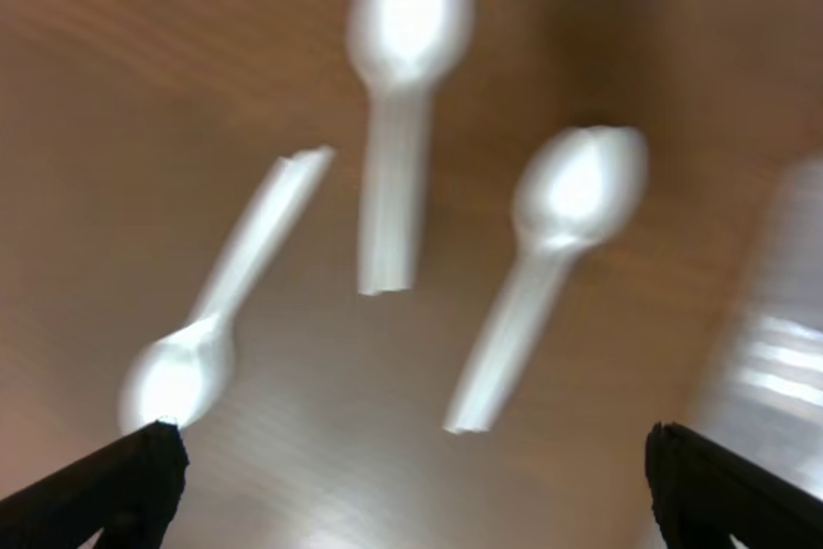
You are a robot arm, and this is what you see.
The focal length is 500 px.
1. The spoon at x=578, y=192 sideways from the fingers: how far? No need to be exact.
9 cm right
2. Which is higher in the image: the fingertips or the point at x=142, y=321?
the point at x=142, y=321
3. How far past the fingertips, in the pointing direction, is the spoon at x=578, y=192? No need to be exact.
18 cm
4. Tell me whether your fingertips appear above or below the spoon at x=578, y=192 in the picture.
below
